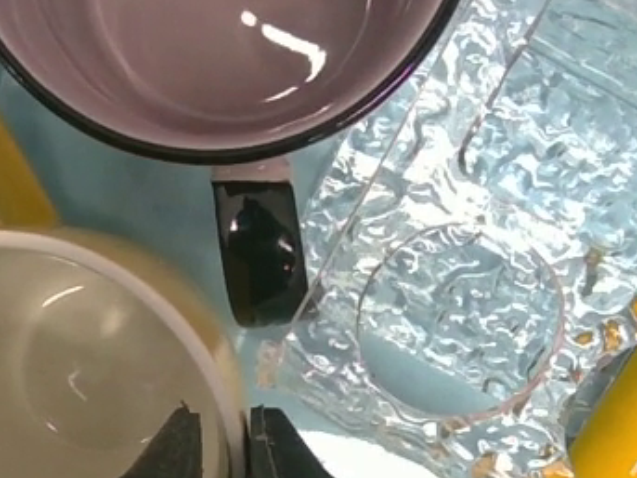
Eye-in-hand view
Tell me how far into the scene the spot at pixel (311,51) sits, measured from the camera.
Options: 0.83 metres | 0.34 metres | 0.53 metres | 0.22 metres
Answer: 0.22 metres
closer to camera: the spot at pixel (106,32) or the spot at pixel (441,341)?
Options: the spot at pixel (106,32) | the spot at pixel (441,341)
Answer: the spot at pixel (106,32)
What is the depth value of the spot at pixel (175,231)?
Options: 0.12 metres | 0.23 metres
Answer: 0.23 metres
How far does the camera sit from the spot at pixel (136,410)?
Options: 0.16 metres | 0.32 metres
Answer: 0.16 metres
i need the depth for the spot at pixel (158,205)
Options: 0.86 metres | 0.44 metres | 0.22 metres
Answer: 0.22 metres
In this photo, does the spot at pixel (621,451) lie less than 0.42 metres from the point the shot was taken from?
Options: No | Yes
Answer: Yes
